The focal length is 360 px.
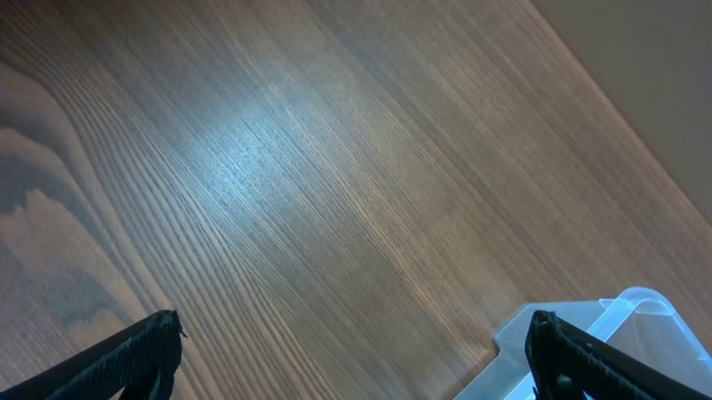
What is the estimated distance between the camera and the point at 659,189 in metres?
0.464

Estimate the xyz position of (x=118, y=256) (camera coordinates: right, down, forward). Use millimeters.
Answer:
(-219, 51, 328)

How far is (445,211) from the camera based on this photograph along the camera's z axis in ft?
1.311

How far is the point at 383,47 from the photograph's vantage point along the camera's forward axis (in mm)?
428

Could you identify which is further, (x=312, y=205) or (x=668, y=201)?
(x=668, y=201)

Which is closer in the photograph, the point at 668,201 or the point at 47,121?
the point at 47,121

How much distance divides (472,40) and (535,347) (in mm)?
448

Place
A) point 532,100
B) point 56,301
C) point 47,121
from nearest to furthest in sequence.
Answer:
point 56,301 < point 47,121 < point 532,100

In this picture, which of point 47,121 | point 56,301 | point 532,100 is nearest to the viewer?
point 56,301

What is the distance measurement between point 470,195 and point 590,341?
34.7 centimetres

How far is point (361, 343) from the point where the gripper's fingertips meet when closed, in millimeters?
279

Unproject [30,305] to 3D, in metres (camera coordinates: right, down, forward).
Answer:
(-0.281, 0.090, 0.308)

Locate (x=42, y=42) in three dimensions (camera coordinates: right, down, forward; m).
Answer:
(-0.311, -0.157, 0.354)

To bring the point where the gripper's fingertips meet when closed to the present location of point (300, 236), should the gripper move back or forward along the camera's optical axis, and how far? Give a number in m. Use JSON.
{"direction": "forward", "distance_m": 0.268}

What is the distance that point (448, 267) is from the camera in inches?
15.24

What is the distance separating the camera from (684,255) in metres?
0.451

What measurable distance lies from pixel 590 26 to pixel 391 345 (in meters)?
0.500

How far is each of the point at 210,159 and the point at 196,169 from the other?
17mm

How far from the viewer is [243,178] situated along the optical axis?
36.4cm

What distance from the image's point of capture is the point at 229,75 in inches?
15.13

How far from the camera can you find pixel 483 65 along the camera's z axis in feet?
1.480

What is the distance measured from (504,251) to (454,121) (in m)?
0.160

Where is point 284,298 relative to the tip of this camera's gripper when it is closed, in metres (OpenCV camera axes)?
(-0.069, 0.060, 0.253)

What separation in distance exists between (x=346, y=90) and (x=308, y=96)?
43mm

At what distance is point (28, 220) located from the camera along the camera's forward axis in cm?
32.0

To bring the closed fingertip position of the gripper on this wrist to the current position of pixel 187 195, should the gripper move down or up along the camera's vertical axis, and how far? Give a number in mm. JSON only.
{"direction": "up", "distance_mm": 40}
